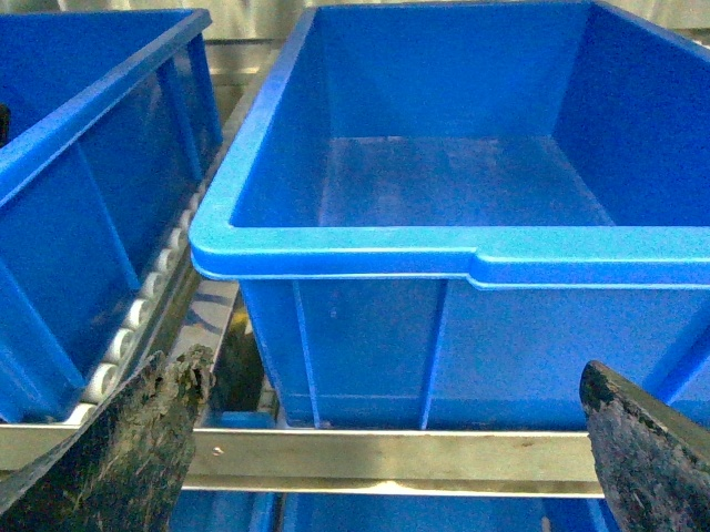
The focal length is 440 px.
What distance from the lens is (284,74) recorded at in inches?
14.29

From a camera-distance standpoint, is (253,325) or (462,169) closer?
(253,325)

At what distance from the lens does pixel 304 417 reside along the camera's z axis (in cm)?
28.9

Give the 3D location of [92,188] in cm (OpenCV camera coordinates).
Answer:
(-19.3, -6.1, 32.3)

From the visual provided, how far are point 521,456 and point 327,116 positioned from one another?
47.7cm

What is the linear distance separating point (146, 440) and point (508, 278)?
0.132m

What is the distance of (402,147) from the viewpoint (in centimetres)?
61.9

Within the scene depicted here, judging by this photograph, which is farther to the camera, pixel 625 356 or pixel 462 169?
pixel 462 169

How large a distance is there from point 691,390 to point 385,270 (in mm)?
194

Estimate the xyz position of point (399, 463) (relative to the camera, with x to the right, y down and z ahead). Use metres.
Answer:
(0.029, 0.125, 0.286)

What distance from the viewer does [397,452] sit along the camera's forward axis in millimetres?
274

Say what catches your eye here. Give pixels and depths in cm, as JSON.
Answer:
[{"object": "empty blue box", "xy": [465, 187], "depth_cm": 53.9}]

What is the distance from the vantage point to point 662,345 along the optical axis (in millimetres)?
215

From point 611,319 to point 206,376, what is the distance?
7.15 inches

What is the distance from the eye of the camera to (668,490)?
7.3cm

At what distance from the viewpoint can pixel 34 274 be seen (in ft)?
0.879

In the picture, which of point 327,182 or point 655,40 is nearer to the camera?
point 655,40

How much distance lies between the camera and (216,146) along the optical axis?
0.565 m
